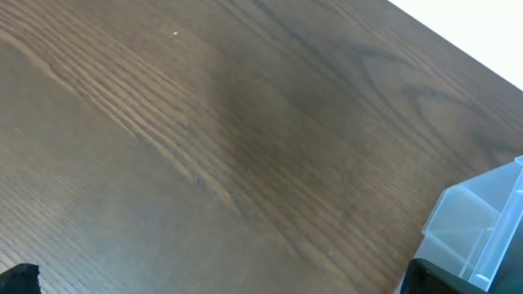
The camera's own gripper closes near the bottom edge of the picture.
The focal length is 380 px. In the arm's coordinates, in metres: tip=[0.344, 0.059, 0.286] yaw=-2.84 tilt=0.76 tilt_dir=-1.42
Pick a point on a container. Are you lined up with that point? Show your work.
Container: at (504, 227)
Where the gripper would land if lowered vertically: (167, 266)
Offset right in the picture ≈ 0.252 m
Offset up in the picture ≈ 0.032 m
Picture right, in the arm's axes = (cos(yaw), sin(yaw)) = (cos(-2.84), sin(-2.84)) = (-0.955, -0.297)
Picture up, in the arm's axes = (-sin(yaw), cos(yaw)) = (0.297, -0.955)
Move = offset right * picture right + offset up * picture up = 0.252 * (-0.955, -0.297) + 0.032 * (0.297, -0.955) = (-0.231, -0.105) m
New position = tip + move = (0.344, 0.059) + (-0.231, -0.105) = (0.113, -0.046) m
Distance to move = sqrt((-0.231)^2 + (-0.105)^2) = 0.254 m
Lined up (within 0.02 m)? 0.254 >= 0.02, so no
